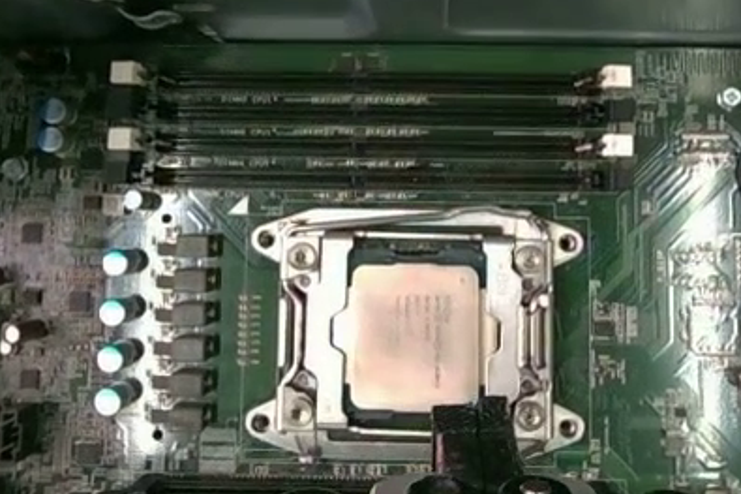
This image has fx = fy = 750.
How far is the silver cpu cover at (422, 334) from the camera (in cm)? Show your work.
True span ≈ 8.2 cm
Opposite edges: (280, 334), (552, 334)
Apparent span = 552 − 280 = 272 px
Distance from the camera = focal length × true span ÷ apparent span = 750 × 8.2 ÷ 272 = 22.6 cm
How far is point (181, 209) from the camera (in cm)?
23.4
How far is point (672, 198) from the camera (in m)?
0.234
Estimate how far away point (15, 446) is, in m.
0.219
